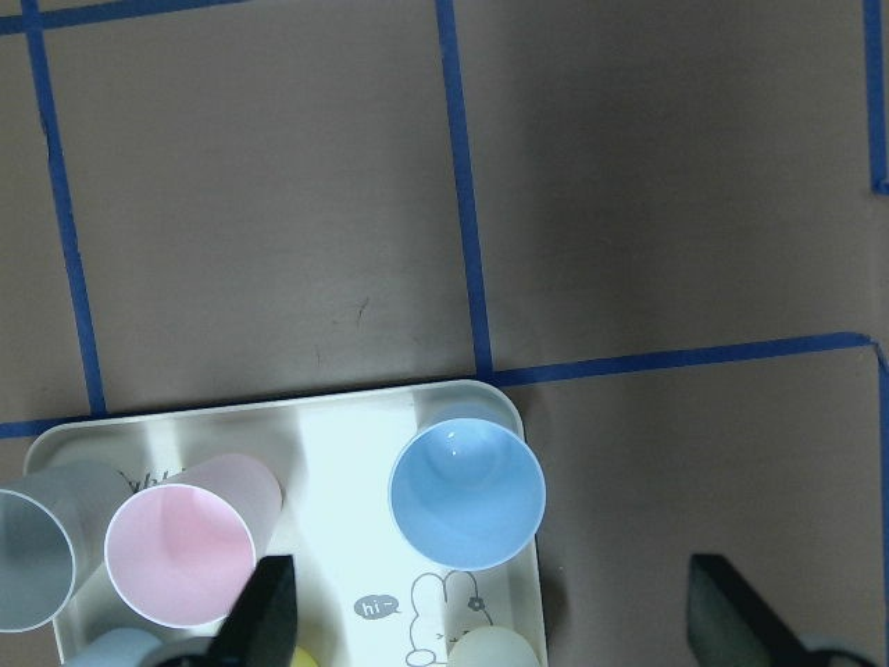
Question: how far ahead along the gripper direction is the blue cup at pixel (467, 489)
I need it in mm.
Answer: 228 millimetres

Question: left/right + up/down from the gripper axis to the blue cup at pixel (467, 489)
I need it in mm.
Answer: left: 2 millimetres, down: 63 millimetres

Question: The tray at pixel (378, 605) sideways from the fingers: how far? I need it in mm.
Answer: left: 59 millimetres

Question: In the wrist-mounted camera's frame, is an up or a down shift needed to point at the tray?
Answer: down

